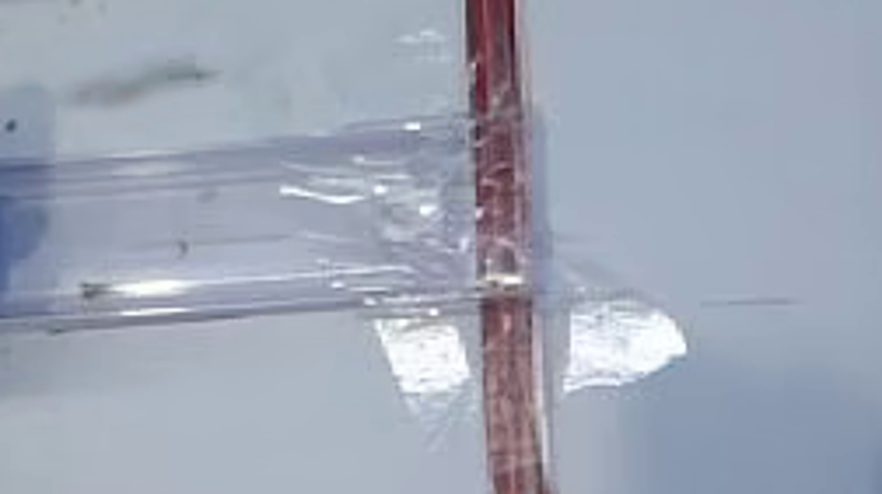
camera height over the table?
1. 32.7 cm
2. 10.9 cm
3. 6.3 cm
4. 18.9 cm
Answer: 1
